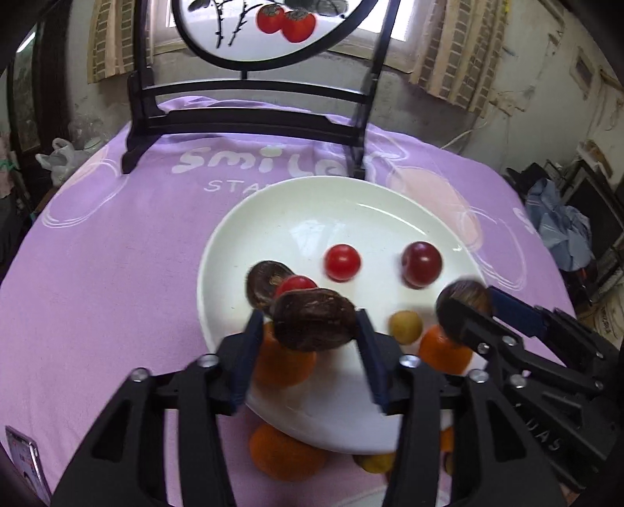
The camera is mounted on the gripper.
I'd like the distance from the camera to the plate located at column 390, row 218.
Approx. 25.1 centimeters.
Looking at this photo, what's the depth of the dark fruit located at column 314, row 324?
Approx. 10.3 centimeters.
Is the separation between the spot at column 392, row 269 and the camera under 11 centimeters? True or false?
False.
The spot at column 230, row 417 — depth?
Approx. 12.8 centimeters.
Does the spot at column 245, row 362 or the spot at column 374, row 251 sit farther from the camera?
The spot at column 374, row 251.
